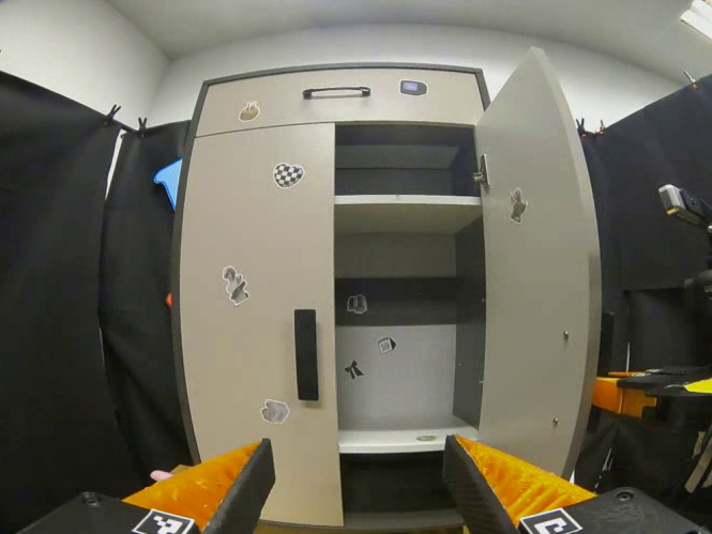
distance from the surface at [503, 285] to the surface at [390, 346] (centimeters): 38.8
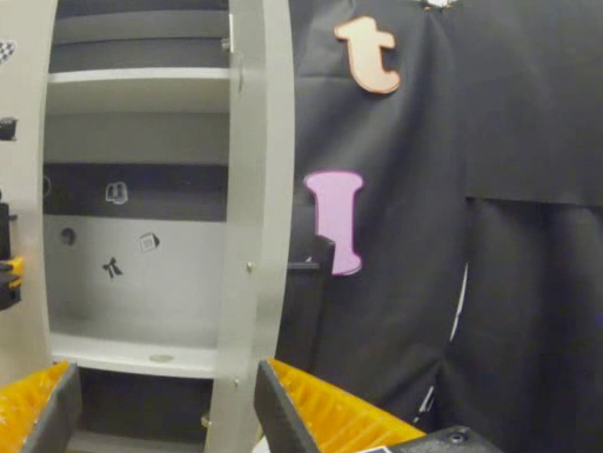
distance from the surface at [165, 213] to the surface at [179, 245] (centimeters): 7.7
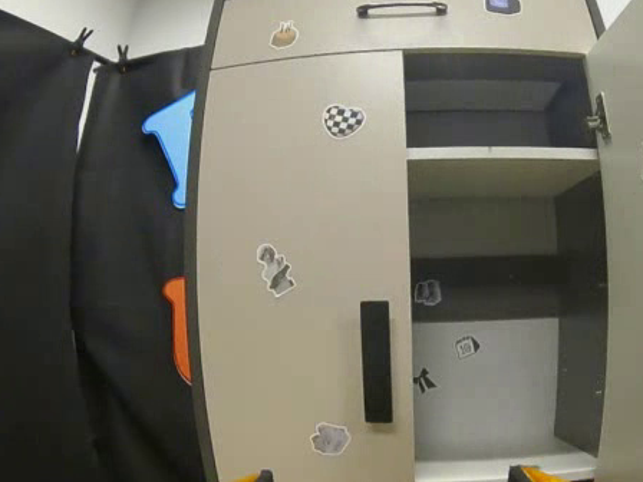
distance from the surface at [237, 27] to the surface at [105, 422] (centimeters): 101.7
